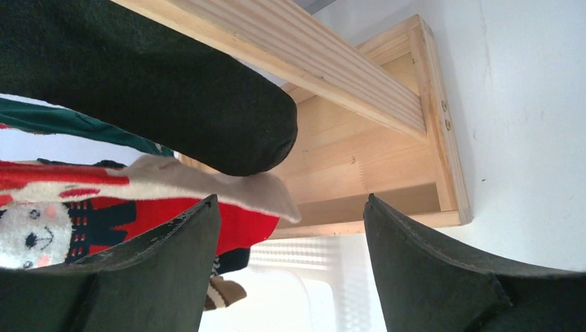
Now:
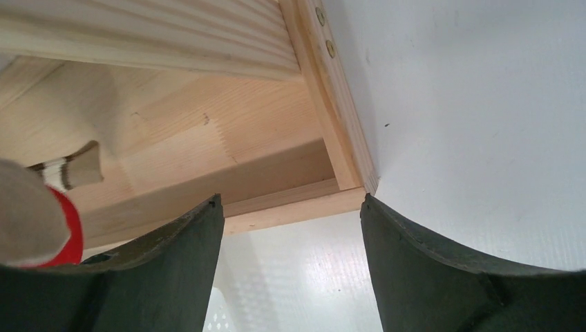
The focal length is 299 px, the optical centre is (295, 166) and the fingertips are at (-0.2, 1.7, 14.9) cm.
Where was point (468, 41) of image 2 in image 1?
[550, 130]
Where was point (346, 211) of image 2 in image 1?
[442, 226]
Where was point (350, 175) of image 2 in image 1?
[449, 201]
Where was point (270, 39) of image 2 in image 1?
[412, 113]
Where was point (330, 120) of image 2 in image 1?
[441, 165]
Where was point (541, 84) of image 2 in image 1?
out of view
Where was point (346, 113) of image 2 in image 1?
[453, 163]
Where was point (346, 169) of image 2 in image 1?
[447, 196]
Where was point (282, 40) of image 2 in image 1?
[418, 115]
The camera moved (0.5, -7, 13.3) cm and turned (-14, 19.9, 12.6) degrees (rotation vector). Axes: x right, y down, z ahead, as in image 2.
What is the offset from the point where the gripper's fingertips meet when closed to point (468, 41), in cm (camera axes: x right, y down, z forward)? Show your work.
Same point in image 1: (550, 130)
Lens distortion: small
Corrected for the turn = (550, 130) rotated by (14, -19.9, -12.6) degrees = (400, 28)
Parallax in x = 400 − 468 = -68 px
Pixels from centre = 400 − 295 = 105 px
Depth = (focal length × move right − pixels from centre × move ahead) / parallax = (299 × 0.5 − 105 × 13.3) / (-68) = (149.5 − 1396.5) / (-68) = -1247 / (-68) = 18.3 cm
Right of the camera ≈ 10.7 cm
Down from the camera ≈ -7.7 cm
Offset = (right, down, depth) − fingertips = (10.7, -7.7, 18.3) − (-0.2, 1.7, 14.9) = (10.9, -9.4, 3.4) cm
Would the fingertips close on that exact spot? no
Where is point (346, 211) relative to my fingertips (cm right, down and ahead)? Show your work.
Same point in image 1: (442, 226)
Lens distortion: small
Corrected for the turn = (442, 226) rotated by (14, -19.9, -12.6) degrees = (328, 131)
Parallax in y = 131 − 211 = -80 px
Pixels from centre = 131 − 166 = -35 px
Depth = (focal length × move down − pixels from centre × move ahead) / parallax = (299 × (-7) − (-35) × 13.3) / (-80) = (-2093 − (-465.5)) / (-80) = -1627.5 / (-80) = 20.3 cm
Right of the camera = (x − centre x) × depth / focal length = (346 − 295) × 20.3 / 299 = 3.5 cm
Down from the camera = (y − centre y) × depth / focal length = (211 − 166) × 20.3 / 299 = 3.1 cm
Offset = (right, down, depth) − fingertips = (3.5, 3.1, 20.3) − (-0.2, 1.7, 14.9) = (3.7, 1.4, 5.4) cm
Would the fingertips close on that exact spot? no
